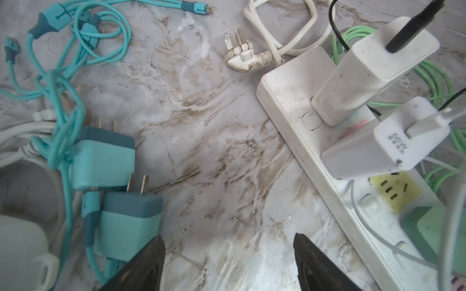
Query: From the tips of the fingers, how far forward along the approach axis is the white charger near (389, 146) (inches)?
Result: Along where the gripper points, the separation between its tips and the white charger near (389, 146) is 0.8 in.
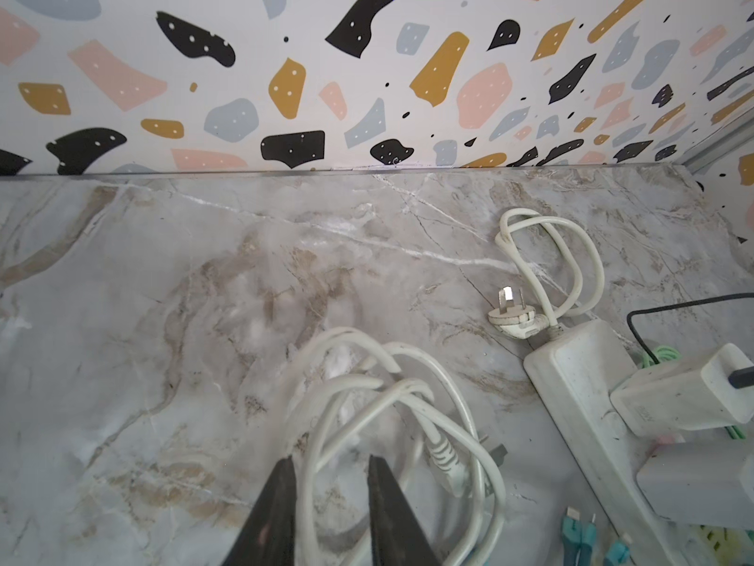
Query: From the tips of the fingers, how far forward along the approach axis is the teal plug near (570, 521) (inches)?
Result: Along where the gripper points, the separation between its tips and the teal plug near (570, 521) is 2.5 in.
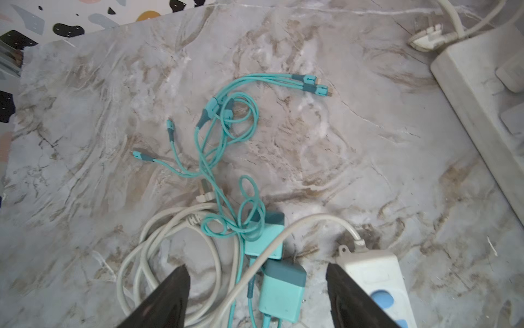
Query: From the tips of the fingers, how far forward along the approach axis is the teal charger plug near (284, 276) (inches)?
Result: Along where the gripper points, the separation between its tips and the teal charger plug near (284, 276) is 2.2 in.
